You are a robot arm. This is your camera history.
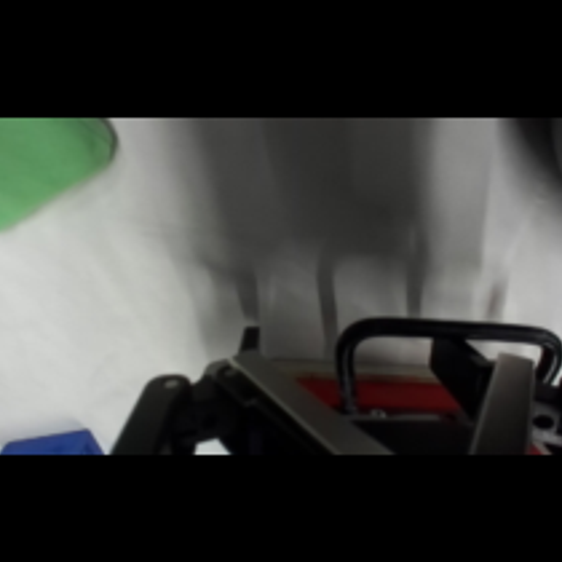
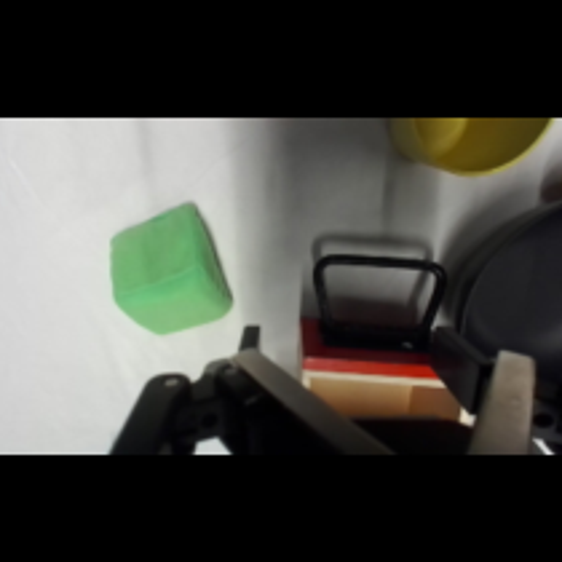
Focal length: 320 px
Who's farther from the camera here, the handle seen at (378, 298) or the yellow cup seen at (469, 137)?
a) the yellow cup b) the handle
b
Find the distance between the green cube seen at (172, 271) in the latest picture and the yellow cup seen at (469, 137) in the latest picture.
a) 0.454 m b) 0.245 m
b
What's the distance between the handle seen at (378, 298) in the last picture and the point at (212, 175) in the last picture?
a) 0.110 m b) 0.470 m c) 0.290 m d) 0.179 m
d
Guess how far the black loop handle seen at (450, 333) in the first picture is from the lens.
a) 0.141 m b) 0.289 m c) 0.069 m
a
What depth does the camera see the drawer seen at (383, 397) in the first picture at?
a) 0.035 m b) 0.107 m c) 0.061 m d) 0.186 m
d
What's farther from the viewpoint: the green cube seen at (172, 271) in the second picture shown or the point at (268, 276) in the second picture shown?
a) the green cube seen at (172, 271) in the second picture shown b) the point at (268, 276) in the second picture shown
b
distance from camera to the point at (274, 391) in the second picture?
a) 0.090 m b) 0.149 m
a
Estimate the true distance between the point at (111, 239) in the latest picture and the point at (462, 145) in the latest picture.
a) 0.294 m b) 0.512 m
a
